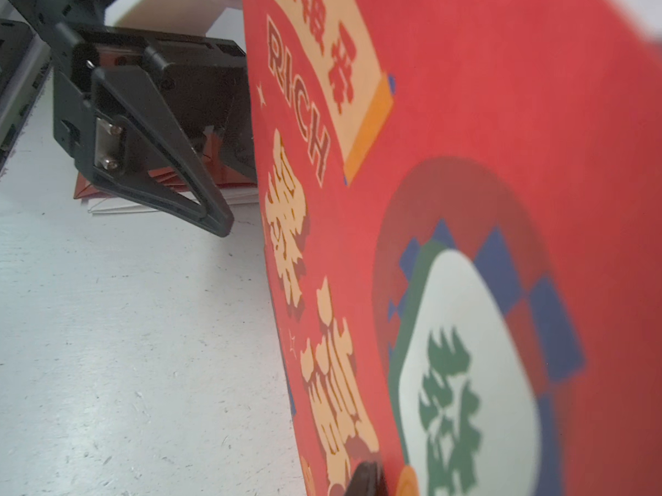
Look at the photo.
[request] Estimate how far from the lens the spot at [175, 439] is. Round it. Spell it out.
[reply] Nine inches
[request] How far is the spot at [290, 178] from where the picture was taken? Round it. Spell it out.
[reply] Five inches
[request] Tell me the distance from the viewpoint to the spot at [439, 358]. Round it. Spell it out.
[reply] Two inches
